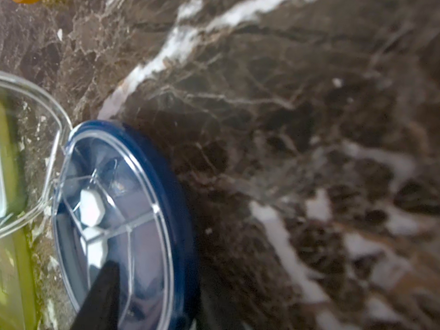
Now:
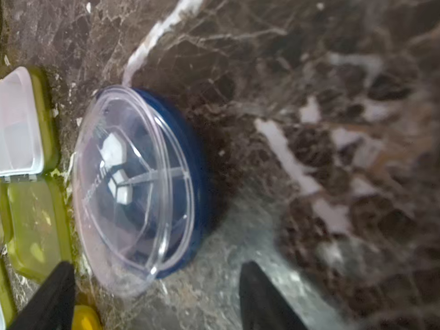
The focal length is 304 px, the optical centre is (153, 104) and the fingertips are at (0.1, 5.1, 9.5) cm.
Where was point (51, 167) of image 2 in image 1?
[15, 207]
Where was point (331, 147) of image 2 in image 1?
[344, 254]
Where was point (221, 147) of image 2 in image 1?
[208, 224]
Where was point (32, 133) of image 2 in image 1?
out of view
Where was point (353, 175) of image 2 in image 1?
[370, 293]
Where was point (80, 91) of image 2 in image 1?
[49, 128]
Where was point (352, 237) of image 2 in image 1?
out of view
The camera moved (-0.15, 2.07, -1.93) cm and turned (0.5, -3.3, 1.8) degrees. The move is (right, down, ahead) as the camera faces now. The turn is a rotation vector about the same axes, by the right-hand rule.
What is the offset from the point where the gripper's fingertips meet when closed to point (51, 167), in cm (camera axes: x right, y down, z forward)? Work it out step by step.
In image 1: (15, 207)
Lens distortion: small
Corrected for the turn = (15, 207) rotated by (-0.5, 3.3, -1.8) degrees = (38, 211)
Shift in y = 211 - 167 = 44 px
Pixels from centre = 211 - 104 = 107 px
Depth = (focal length × move down - pixels from centre × move ahead) / shift = (304 × 2.07 - 107 × (-1.93)) / 44 = (629.28 - (-206.51)) / 44 = 835.79 / 44 = 19.0 cm
Right of the camera ≈ -6.4 cm
Down from the camera ≈ 3.7 cm
Offset = (right, down, depth) - fingertips = (-6.4, 3.7, 19.0) - (0.1, 5.1, 9.5) = (-6.5, -1.4, 9.5) cm
Between the fingers? no
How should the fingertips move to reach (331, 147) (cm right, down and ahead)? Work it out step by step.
In image 1: (344, 254)
Lens distortion: small
Corrected for the turn = (344, 254) rotated by (-0.5, 3.3, -1.8) degrees = (375, 257)
Shift in y = 257 - 147 = 110 px
Pixels from centre = 257 - 104 = 153 px
Depth = (focal length × move down - pixels from centre × move ahead) / shift = (304 × 2.07 - 153 × (-1.93)) / 110 = (629.28 - (-295.29)) / 110 = 924.57 / 110 = 8.4 cm
Right of the camera = (x - centre x) × depth / focal length = (331 - 153) × 8.4 / 304 = 4.9 cm
Down from the camera = (y - centre y) × depth / focal length = (147 - 104) × 8.4 / 304 = 1.2 cm
Offset = (right, down, depth) - fingertips = (4.9, 1.2, 8.4) - (0.1, 5.1, 9.5) = (4.8, -3.9, -1.1) cm
Between the fingers? no
